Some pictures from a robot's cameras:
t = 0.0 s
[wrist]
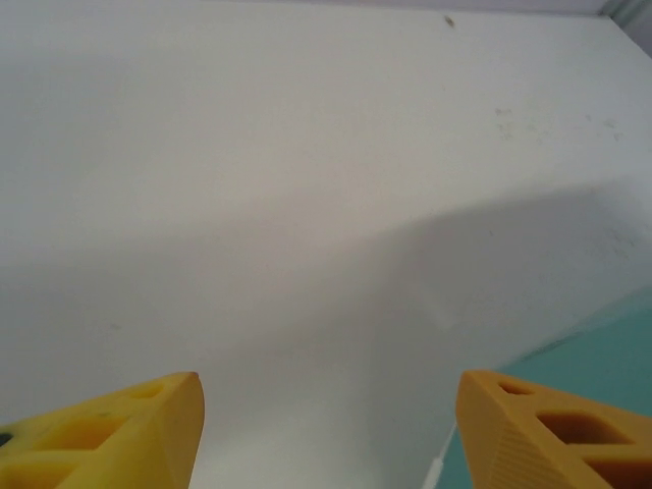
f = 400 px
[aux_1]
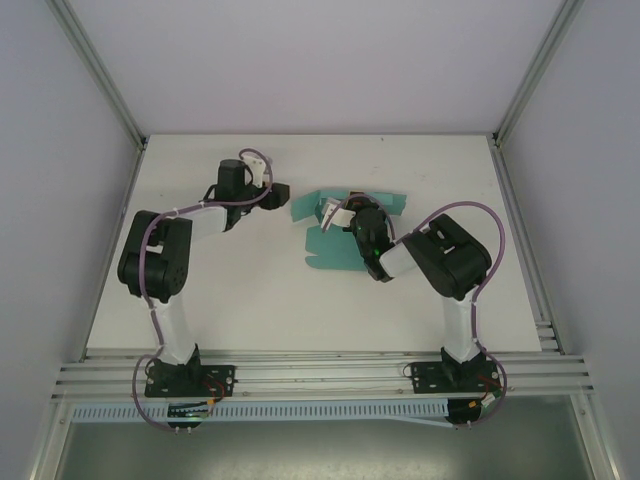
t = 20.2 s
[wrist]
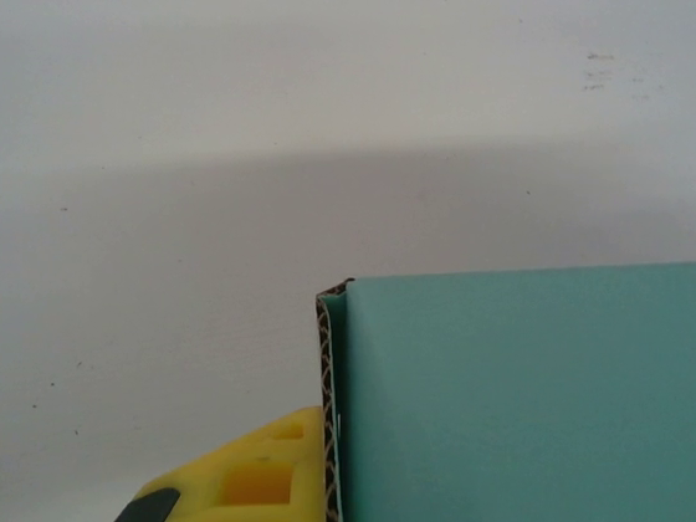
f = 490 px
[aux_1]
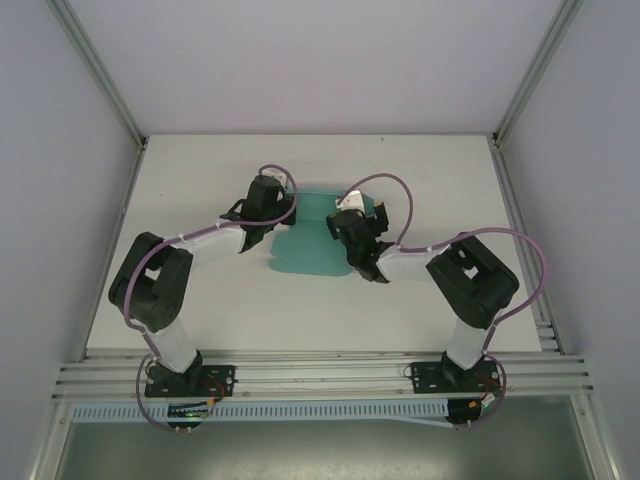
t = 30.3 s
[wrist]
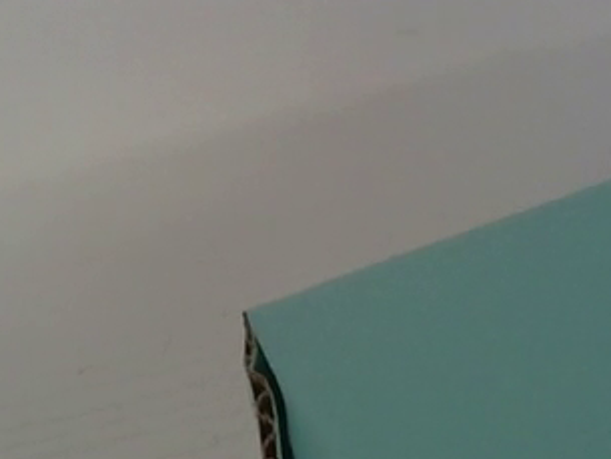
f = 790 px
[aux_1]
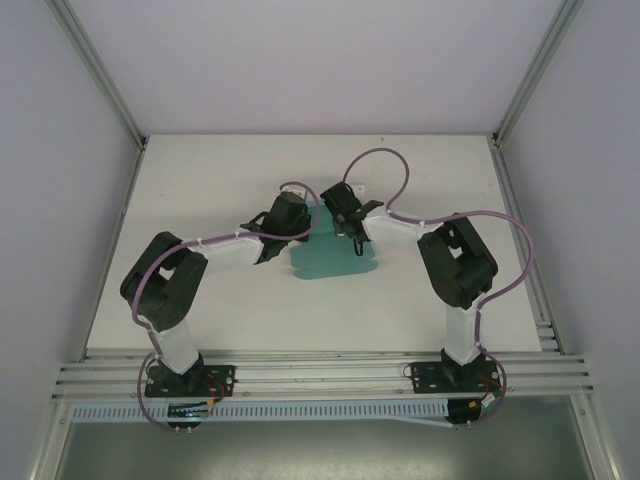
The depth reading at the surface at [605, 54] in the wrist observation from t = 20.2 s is 0.328m.
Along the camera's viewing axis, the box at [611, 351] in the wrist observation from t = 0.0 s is 0.244m out.
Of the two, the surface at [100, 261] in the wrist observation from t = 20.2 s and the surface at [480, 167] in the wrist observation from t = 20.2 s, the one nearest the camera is the surface at [100, 261] in the wrist observation from t = 20.2 s.
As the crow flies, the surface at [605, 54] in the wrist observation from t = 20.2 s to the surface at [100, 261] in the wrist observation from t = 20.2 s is 0.336m.
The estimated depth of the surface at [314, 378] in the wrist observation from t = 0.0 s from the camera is 0.177m.
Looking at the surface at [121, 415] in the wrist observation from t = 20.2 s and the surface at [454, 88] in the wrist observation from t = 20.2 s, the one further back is the surface at [454, 88] in the wrist observation from t = 20.2 s.
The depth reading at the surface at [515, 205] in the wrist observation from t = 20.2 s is 0.255m.
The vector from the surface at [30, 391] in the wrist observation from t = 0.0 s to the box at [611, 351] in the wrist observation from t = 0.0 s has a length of 0.302m.
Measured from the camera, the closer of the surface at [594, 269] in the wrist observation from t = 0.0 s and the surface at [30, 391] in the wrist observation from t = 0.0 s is the surface at [30, 391] in the wrist observation from t = 0.0 s.
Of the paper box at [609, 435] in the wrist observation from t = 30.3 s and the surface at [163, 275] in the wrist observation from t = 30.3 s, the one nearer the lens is the paper box at [609, 435] in the wrist observation from t = 30.3 s.
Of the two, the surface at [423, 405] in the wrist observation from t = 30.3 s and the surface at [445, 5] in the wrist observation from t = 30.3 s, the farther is the surface at [445, 5] in the wrist observation from t = 30.3 s.
